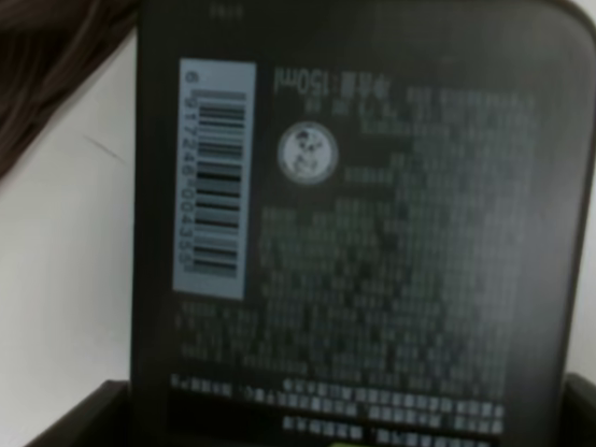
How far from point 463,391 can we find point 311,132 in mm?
43

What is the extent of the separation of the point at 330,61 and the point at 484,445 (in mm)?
58

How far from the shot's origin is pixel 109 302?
14.5 centimetres

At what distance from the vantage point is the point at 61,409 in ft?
0.497

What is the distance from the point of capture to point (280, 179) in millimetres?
93

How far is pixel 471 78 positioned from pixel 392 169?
0.052ft

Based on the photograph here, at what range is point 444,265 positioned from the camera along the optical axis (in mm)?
91

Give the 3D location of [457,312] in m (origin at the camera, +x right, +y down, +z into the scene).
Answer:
(0.022, 0.012, 0.091)

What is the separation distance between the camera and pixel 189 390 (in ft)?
0.328

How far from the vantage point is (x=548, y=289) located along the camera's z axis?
0.089 metres

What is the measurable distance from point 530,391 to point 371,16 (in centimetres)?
5.7

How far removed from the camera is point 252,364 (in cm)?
9.7

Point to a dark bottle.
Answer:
(364, 248)

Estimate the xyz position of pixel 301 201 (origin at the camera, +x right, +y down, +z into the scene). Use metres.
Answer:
(0.001, -0.003, 0.093)

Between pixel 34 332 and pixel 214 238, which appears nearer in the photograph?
pixel 214 238

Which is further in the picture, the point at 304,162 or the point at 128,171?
the point at 128,171

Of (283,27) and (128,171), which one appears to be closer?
(283,27)

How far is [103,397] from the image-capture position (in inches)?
4.36
